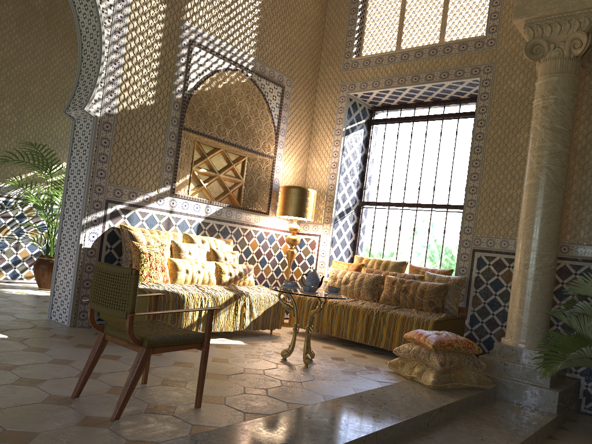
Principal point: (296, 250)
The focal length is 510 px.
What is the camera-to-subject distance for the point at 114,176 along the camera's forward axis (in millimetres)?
7811

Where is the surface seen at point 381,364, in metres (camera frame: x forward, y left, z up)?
(7.64, -1.28, -1.70)

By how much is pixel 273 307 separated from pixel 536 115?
5.13m

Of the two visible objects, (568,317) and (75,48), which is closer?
(568,317)

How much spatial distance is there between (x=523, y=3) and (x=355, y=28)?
4.01 m

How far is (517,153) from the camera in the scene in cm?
855

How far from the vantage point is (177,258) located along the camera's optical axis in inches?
324

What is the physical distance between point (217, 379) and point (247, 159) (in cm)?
567

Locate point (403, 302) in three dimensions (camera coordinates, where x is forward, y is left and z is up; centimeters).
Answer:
(876, -184, -89)

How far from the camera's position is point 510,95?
8.70m

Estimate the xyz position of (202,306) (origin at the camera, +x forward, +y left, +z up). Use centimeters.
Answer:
(763, 140, -83)

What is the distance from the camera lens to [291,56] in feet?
34.9

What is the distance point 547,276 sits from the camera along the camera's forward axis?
7.36 meters

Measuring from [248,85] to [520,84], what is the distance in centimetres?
484

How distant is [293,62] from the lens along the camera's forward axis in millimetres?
10690

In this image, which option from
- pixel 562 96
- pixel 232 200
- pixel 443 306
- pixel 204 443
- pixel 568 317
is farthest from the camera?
pixel 232 200

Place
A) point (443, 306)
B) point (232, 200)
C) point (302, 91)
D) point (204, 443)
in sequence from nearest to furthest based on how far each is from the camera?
point (204, 443)
point (443, 306)
point (232, 200)
point (302, 91)

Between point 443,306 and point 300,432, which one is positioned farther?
point 443,306

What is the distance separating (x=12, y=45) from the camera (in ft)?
36.7

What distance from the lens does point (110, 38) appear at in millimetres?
7557

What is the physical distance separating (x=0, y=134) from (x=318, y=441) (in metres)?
10.5

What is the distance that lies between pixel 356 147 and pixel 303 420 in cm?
776

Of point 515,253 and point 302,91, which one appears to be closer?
point 515,253
